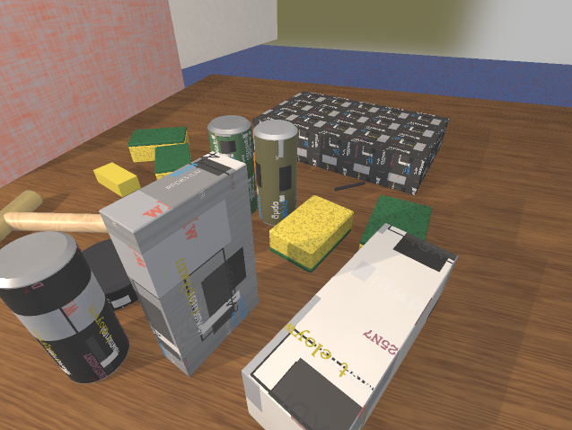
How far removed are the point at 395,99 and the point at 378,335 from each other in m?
0.764

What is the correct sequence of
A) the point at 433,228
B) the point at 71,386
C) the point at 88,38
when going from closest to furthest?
the point at 71,386 → the point at 433,228 → the point at 88,38

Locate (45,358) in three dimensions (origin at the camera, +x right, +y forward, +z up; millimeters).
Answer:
(-223, 301, -132)

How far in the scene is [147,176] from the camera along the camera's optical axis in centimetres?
55.3

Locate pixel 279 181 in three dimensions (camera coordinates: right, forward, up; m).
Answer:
(-0.008, 0.400, 0.042)

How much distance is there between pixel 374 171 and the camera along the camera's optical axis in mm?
520

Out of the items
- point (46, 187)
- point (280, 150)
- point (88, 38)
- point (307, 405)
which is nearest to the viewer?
point (307, 405)

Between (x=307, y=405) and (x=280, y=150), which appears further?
(x=280, y=150)

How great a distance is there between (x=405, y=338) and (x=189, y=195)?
18.4 centimetres

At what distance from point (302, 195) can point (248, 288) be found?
8.86 inches

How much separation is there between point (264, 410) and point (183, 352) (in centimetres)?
8.1

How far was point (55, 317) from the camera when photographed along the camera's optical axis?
0.738 ft

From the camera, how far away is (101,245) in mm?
369

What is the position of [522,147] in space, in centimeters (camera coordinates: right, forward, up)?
(46.1, 63.3, 13.1)

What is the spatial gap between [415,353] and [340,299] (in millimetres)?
104

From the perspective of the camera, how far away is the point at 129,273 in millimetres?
228

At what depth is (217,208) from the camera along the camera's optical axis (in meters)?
0.235

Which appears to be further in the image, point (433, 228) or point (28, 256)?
point (433, 228)

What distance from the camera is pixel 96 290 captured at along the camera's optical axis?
25.2cm

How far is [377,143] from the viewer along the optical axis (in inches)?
20.22

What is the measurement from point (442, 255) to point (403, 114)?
38.6cm

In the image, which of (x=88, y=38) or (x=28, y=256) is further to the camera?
(x=88, y=38)

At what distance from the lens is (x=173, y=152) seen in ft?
1.815
